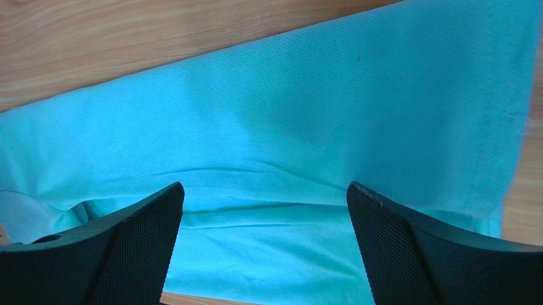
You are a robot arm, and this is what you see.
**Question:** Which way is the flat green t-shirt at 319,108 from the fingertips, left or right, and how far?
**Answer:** From here, 3.1 centimeters to the right.

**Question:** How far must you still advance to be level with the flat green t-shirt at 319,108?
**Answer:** 4.3 centimeters or so.

